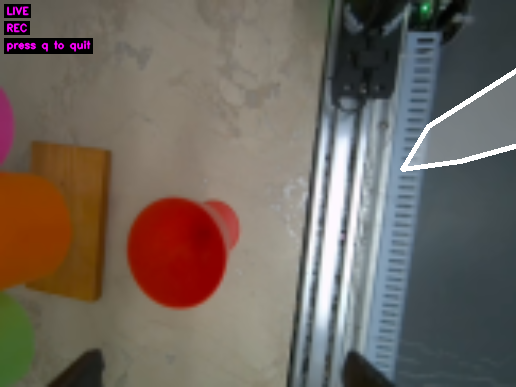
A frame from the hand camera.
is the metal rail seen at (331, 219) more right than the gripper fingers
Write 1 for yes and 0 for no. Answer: 1
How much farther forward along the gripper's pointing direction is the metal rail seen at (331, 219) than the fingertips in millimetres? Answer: 242 mm
